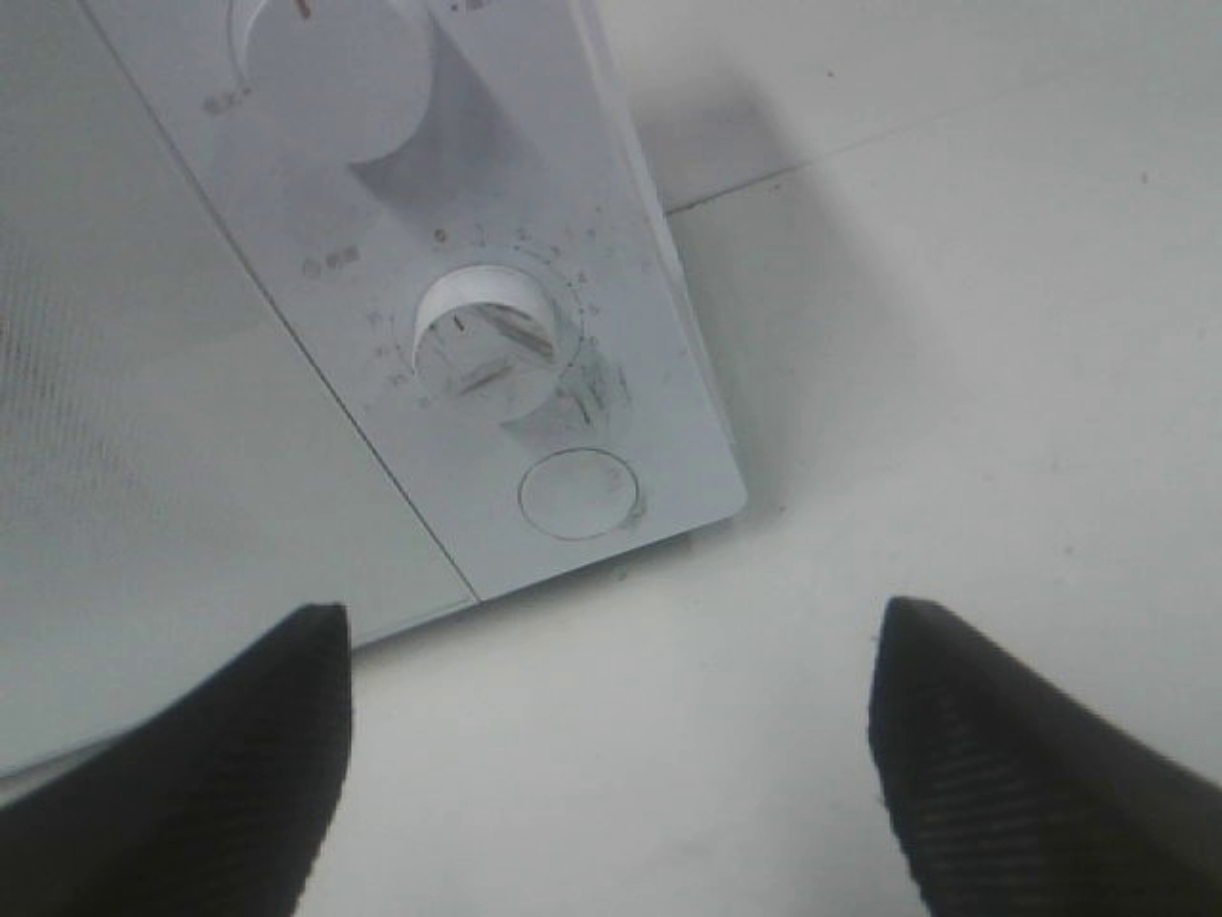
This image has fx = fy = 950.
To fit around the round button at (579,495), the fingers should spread 3.5 centimeters.
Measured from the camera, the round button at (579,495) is 28.4 centimeters away.
